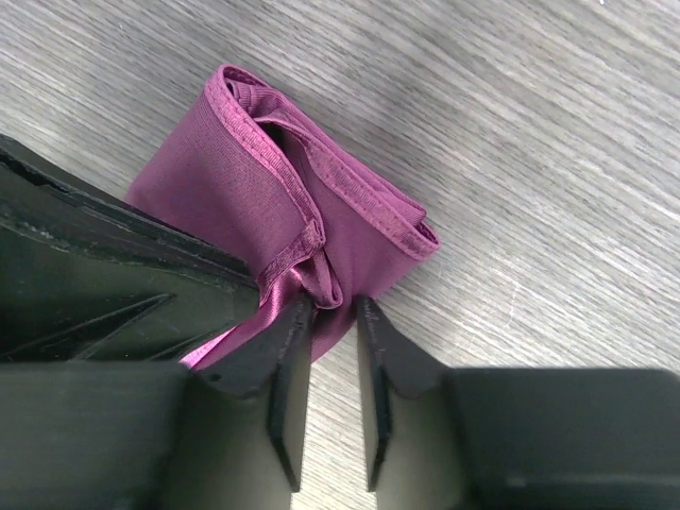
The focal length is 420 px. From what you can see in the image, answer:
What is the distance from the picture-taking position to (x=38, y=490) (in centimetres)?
2.9

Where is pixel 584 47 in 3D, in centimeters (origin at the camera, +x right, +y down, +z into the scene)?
(7.0, -6.0, 11.9)

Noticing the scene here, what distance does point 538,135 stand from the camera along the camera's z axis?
12.8 centimetres

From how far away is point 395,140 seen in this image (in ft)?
0.442

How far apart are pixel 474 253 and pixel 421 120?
48mm

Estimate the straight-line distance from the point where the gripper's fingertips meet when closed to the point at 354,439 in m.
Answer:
0.065

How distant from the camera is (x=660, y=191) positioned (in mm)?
127

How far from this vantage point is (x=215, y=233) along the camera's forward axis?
13.8 centimetres

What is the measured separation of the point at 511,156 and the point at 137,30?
0.424 feet

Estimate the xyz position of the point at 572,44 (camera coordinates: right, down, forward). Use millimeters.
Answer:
(67, -61, 119)

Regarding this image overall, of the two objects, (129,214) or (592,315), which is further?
(592,315)

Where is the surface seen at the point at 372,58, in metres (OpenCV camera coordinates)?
(0.010, -0.061, 0.128)

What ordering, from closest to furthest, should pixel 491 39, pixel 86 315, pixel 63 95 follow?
pixel 86 315, pixel 491 39, pixel 63 95

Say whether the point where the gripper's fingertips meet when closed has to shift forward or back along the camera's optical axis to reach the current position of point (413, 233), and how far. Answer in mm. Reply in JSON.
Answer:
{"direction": "back", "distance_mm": 25}

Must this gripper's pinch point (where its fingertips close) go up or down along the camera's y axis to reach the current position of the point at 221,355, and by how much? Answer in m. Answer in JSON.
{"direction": "down", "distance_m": 0.020}

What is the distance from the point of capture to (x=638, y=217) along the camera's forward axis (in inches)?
5.12

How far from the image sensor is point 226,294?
0.124m

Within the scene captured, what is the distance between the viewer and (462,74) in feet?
0.413

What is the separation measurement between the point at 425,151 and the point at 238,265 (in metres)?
0.071

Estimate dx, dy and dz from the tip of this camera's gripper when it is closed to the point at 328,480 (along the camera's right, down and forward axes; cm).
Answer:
(-0.3, 8.2, 3.3)

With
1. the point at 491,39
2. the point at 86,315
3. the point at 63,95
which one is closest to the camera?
the point at 86,315

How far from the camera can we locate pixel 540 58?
121mm

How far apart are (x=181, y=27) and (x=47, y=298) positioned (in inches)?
3.81

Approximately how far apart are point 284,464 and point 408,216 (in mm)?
79

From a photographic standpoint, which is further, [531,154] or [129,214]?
[531,154]

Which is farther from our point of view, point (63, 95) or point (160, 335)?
point (63, 95)

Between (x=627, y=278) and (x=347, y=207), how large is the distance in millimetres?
96
